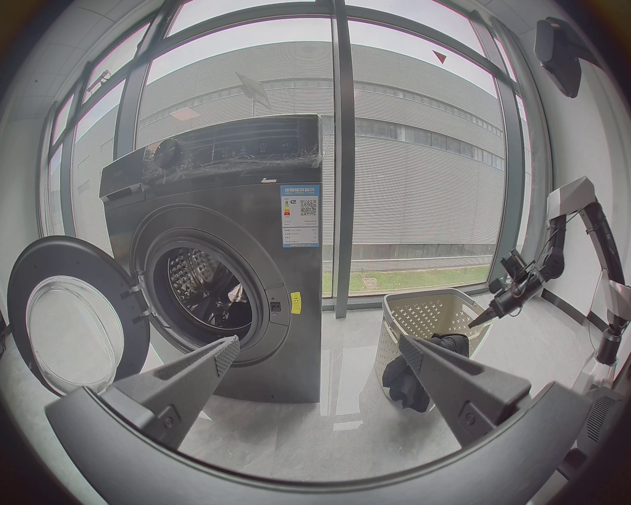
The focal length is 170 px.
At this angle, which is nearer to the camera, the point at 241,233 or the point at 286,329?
the point at 241,233

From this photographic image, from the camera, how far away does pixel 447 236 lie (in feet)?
3.351

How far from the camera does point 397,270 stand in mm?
1081

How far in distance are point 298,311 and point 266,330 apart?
0.104m

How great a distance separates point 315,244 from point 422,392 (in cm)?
52.8

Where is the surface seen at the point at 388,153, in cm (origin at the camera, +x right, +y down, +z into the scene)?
(42.1, -56.4, 85.0)

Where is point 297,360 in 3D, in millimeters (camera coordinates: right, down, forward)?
(-48, 290, 411)

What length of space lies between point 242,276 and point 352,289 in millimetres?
890

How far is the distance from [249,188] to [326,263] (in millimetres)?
795

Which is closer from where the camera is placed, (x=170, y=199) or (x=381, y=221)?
(x=170, y=199)

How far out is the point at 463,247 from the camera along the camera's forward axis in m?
1.054

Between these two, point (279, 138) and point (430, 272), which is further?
point (430, 272)

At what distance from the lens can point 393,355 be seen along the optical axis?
1.561ft

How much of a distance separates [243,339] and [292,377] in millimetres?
195

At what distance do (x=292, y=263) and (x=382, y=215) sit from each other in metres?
0.814

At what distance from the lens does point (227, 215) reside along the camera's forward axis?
0.290 m

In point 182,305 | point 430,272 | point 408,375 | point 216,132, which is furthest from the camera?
point 430,272

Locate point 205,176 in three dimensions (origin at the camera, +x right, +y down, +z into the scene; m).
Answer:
(-0.195, -0.135, 0.259)

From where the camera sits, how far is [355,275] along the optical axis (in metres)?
1.078

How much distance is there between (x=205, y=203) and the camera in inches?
11.03

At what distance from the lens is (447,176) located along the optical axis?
89.0cm

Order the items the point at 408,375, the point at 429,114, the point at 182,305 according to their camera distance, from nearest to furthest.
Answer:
1. the point at 408,375
2. the point at 182,305
3. the point at 429,114

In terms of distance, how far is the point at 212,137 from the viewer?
243 mm
